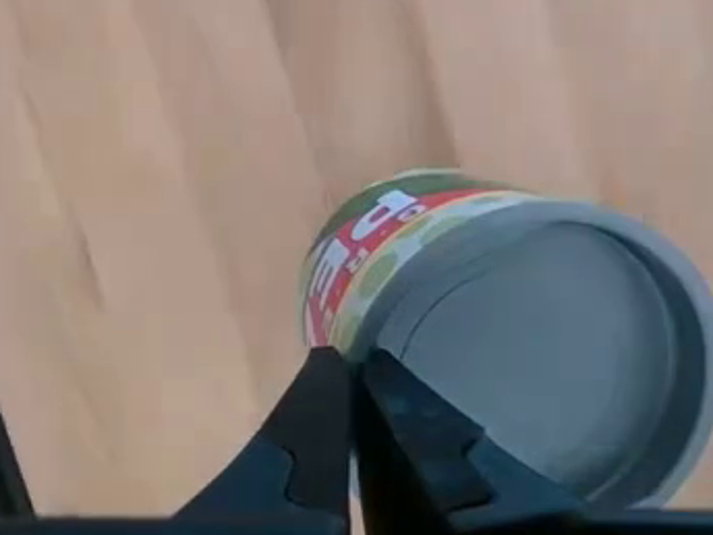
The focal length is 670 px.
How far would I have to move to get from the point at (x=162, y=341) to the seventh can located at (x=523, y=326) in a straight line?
6.4 inches.
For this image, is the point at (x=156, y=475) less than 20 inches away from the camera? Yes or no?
Yes.
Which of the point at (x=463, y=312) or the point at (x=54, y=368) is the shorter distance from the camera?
The point at (x=463, y=312).
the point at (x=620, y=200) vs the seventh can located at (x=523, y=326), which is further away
The point at (x=620, y=200).
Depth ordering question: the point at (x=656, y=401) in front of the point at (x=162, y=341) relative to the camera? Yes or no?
Yes.
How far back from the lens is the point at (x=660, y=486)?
4.7 inches.
